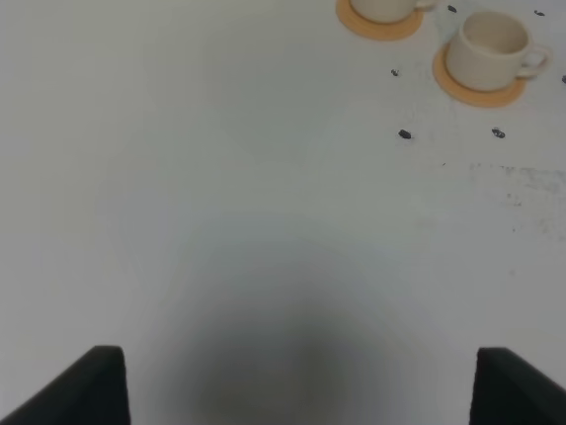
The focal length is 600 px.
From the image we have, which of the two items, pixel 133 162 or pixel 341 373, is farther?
pixel 133 162

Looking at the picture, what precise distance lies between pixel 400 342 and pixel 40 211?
0.226 metres

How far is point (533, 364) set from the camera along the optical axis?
1.074 ft

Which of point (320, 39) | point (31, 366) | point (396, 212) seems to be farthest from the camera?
point (320, 39)

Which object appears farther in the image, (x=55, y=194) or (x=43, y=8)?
(x=43, y=8)

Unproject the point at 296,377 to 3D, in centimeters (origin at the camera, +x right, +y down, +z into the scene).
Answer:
(0.7, 8.6, 31.4)

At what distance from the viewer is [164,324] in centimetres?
32.7

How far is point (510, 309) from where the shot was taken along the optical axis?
34.5cm

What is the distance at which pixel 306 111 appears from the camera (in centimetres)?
43.2

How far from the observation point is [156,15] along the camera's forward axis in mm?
487

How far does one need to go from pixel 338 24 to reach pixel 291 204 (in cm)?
18.9

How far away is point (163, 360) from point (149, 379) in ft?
0.038

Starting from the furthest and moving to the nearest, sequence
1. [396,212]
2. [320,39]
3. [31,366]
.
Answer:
[320,39]
[396,212]
[31,366]

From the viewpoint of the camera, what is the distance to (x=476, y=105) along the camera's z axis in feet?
1.450

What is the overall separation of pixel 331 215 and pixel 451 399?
0.128 metres

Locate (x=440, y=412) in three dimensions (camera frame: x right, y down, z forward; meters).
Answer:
(0.080, 0.102, 0.307)

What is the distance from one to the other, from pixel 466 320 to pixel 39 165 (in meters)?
0.279

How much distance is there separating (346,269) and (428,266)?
0.050 meters

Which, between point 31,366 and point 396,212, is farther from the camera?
point 396,212

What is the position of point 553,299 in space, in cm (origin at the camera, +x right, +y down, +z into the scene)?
(15.6, 5.1, 35.0)

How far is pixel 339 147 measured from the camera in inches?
16.25

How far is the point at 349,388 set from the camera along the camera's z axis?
12.28 inches

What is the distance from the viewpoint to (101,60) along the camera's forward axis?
1.479ft
